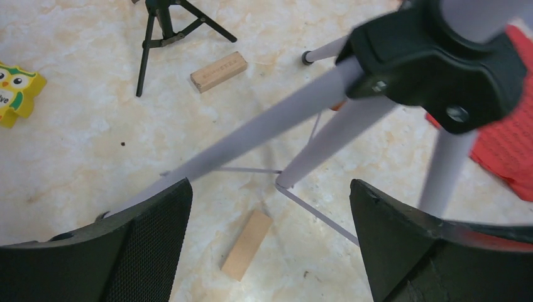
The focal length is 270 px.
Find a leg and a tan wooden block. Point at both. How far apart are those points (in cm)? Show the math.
Leg: pixel (454, 145), depth ≈ 10.9 cm
Tan wooden block: pixel (219, 72), depth ≈ 36.1 cm
Offset across the image ≈ 17.6 cm
Depth offset = 36.1 - 10.9 = 25.2 cm
Straight-line distance = sqrt(offset across the image^2 + depth offset^2) = sqrt(17.6^2 + 25.2^2) = 30.7 cm
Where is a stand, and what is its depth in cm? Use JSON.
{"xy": [382, 75], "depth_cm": 8.6}
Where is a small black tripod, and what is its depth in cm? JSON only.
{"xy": [171, 36], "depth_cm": 35.6}
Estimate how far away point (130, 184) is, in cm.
31.1
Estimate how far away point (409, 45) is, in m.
0.082
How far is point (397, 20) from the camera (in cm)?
8.4
